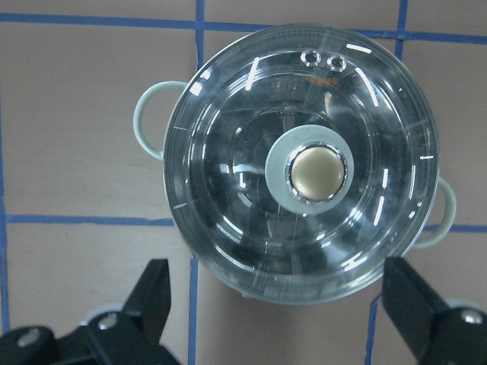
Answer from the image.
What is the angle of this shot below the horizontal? 82°.
